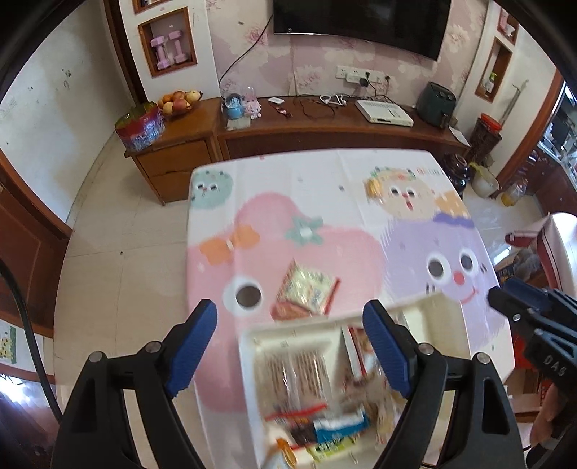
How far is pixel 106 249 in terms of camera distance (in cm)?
112.3

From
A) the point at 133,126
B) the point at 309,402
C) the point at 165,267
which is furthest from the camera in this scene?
the point at 165,267

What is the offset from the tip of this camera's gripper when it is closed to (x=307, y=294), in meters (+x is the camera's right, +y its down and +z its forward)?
(0.032, 0.042, 0.207)

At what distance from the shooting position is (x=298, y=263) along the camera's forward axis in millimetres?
375

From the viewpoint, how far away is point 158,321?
3.071ft

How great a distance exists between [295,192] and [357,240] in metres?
0.158

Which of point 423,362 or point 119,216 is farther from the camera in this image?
point 119,216

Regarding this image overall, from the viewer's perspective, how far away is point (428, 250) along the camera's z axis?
384 millimetres

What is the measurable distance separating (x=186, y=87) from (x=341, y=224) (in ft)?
4.044

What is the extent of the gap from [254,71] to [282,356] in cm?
143.7

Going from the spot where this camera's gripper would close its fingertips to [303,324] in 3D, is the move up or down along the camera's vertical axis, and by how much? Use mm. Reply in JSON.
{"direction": "down", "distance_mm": 67}

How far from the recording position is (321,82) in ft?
3.734

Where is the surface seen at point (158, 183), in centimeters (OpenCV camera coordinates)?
(-74.4, -35.6, 109.4)

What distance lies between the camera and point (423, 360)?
6.3 centimetres

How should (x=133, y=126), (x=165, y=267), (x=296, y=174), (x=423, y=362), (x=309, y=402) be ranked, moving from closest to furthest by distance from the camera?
(x=423, y=362) → (x=309, y=402) → (x=296, y=174) → (x=133, y=126) → (x=165, y=267)

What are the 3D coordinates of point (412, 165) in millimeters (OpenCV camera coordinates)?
(332, -211, 496)

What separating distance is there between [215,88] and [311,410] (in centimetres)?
144.3

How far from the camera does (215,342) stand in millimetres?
314

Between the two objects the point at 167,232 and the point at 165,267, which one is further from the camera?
the point at 167,232

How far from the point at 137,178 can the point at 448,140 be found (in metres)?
2.319

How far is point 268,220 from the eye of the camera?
415 millimetres

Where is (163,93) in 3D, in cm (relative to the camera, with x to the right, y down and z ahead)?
(-72.9, -89.3, 93.4)

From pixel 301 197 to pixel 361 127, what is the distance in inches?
35.94

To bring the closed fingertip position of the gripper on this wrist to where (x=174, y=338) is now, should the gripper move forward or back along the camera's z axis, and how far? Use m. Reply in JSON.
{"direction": "back", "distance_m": 0.054}

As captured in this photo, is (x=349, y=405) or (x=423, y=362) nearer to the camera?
(x=423, y=362)

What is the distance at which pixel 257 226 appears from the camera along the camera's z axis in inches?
16.12

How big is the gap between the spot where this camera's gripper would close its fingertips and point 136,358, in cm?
9.0
